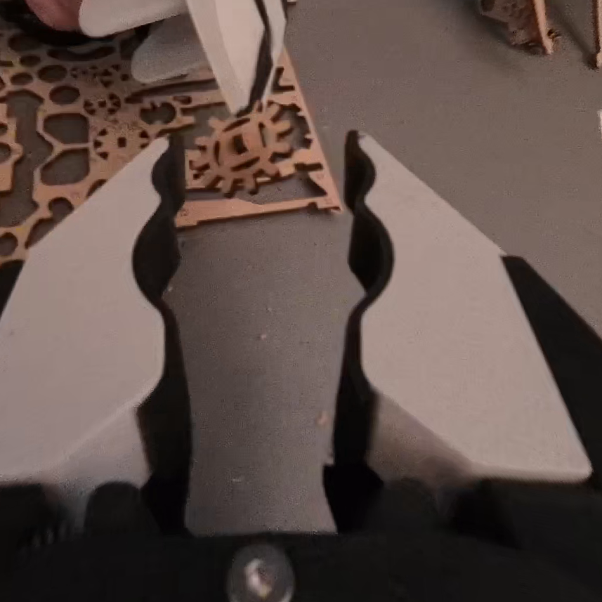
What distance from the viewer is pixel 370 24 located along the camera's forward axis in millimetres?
295

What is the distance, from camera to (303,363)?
20.4 cm

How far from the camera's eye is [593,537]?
6.5cm

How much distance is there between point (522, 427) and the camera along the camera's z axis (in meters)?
0.073

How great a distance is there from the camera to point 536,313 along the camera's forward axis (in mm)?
87

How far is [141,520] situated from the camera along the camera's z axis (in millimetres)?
63

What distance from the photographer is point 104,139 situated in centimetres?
22.9

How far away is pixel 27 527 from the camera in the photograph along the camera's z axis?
0.206 feet

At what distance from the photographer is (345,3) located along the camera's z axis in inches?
11.88
